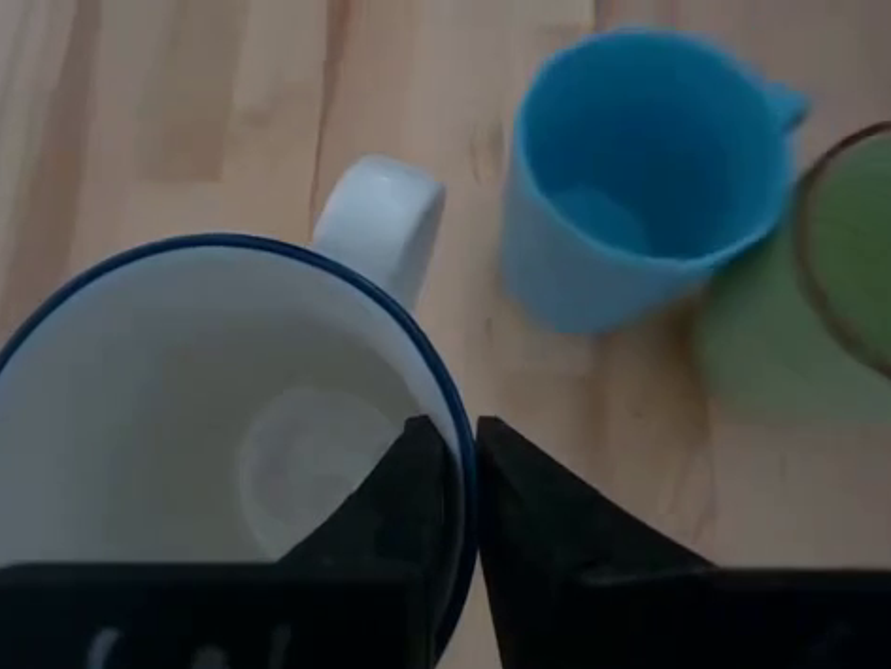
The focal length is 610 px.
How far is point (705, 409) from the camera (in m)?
0.268
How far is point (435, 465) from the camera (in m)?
0.085
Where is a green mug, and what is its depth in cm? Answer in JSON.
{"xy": [850, 331], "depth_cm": 16.9}
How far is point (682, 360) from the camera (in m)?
0.274
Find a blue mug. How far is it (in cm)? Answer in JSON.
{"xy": [650, 182], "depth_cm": 25.9}
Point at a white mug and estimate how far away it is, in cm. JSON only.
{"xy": [201, 394], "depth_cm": 12.9}
